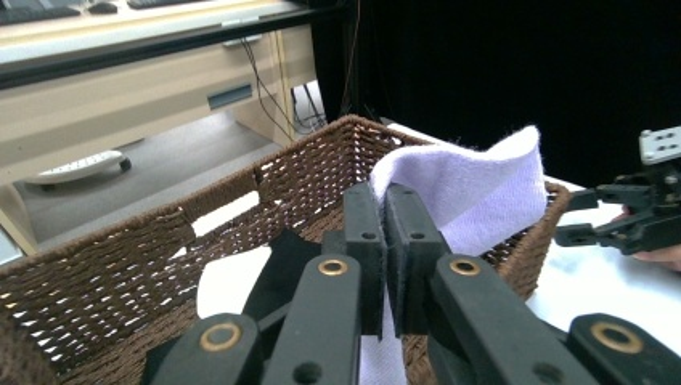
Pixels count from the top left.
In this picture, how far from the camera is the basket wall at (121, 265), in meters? ~0.306 m
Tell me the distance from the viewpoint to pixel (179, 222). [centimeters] ~33.0 cm
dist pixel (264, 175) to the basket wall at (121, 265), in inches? ~6.2 in
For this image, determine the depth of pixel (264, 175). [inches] ~15.0 in
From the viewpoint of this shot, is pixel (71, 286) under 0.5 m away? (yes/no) Yes
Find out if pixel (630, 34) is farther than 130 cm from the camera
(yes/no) No
